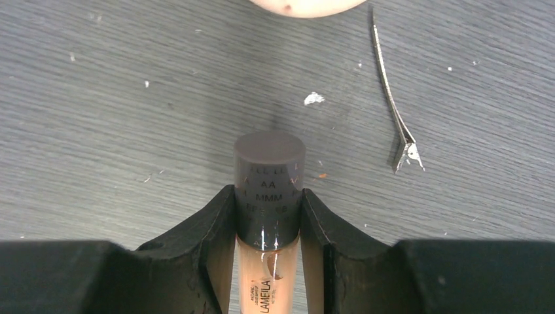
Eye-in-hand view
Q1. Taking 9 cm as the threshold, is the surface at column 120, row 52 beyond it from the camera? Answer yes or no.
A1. Yes.

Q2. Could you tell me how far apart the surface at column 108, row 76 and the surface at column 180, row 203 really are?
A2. 8 cm.

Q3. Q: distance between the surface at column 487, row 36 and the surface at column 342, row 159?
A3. 9 cm.

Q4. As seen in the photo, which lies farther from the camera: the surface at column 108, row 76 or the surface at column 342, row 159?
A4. The surface at column 342, row 159.

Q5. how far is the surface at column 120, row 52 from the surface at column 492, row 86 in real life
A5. 18 cm.

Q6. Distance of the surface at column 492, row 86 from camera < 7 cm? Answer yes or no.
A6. No.

